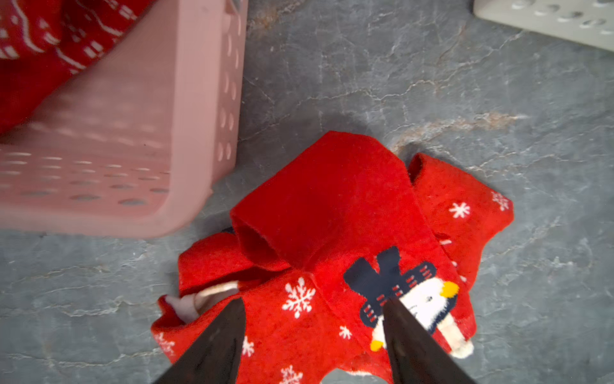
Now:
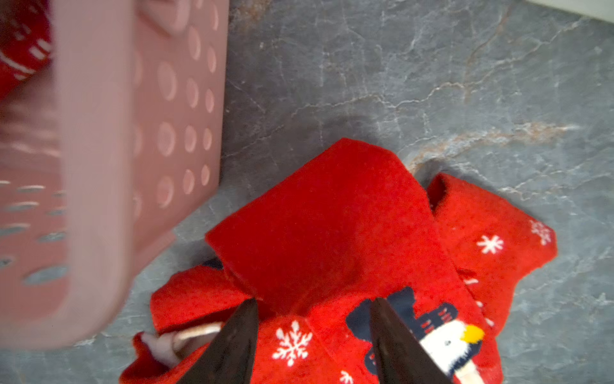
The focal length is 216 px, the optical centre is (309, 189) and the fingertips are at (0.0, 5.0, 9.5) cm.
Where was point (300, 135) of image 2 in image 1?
[303, 122]
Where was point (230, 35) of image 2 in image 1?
[246, 40]
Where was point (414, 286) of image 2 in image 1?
[399, 245]
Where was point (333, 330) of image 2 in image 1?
[333, 285]
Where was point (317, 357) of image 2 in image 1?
[319, 311]
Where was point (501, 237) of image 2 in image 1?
[468, 204]
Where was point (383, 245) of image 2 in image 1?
[372, 210]
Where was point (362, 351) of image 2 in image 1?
[358, 304]
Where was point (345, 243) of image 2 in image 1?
[342, 209]
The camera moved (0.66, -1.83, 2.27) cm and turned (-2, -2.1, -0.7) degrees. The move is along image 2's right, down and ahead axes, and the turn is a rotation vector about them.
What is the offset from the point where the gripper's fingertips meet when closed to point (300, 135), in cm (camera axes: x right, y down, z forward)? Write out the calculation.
In image 1: (303, 122)
Lens distortion: small, but non-square pixels can throw off triangulation
Depth by eye ≈ 11.7 cm
Right of the camera ≈ -0.5 cm
Down from the camera ≈ -2.7 cm
Offset = (right, down, depth) − fingertips = (-0.5, -2.7, 11.7) − (0.0, 5.0, 9.5) = (-0.5, -7.7, 2.2) cm
Would the fingertips close on that exact spot? no
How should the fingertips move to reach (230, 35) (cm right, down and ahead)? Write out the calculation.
In image 1: (246, 40)
Lens distortion: small
Without the rotation = (246, 40) rotated by (2, 2.1, 0.7) degrees = (255, 29)
Shift in x = 255 − 230 = 25 px
Pixels from centre = 255 − 309 = -54 px
Depth = (focal length × move right − pixels from centre × move ahead) / shift = (216 × 0.66 − (-54) × 2.27) / 25 = (142.56 − (-122.58)) / 25 = 265.14 / 25 = 10.6 cm
Right of the camera ≈ -3.9 cm
Down from the camera ≈ -7.1 cm
Offset = (right, down, depth) − fingertips = (-3.9, -7.1, 10.6) − (0.0, 5.0, 9.5) = (-3.9, -12.1, 1.1) cm
Would the fingertips close on that exact spot? no
